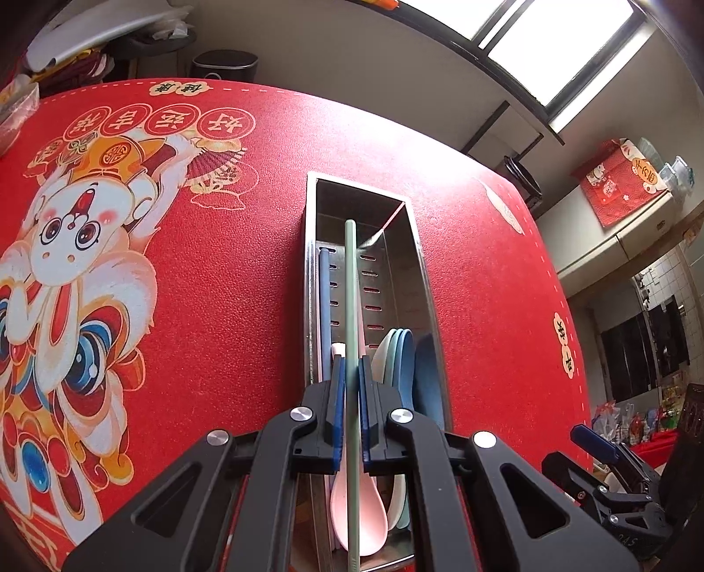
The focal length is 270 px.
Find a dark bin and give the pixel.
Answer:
(224,66)

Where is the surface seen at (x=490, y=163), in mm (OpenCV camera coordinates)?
(798, -735, 1263)

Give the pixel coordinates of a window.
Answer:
[554, 39]

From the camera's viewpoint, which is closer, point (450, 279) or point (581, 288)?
point (450, 279)

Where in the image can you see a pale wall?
[330, 48]

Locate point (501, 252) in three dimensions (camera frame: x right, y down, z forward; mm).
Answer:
(223, -60, 350)

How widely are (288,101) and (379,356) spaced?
1.199 ft

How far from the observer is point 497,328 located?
0.897ft

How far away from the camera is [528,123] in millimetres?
985

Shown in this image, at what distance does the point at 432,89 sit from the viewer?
88.9cm

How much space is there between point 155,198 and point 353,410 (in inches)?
8.82

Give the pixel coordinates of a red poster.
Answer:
[616,185]

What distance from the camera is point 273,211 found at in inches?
8.67

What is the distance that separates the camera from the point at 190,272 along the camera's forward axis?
169mm

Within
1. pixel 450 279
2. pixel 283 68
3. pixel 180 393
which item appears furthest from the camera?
pixel 283 68

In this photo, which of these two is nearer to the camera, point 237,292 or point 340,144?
point 237,292

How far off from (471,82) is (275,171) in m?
1.173

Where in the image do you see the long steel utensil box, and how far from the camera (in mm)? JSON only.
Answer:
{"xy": [419, 260], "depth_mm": 205}

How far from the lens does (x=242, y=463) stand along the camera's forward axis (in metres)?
0.065

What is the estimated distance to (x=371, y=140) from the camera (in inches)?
13.38

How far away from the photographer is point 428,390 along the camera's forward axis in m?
0.173

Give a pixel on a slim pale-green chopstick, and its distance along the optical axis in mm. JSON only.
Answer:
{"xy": [350, 281], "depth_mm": 136}

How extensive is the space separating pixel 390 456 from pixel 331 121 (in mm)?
391
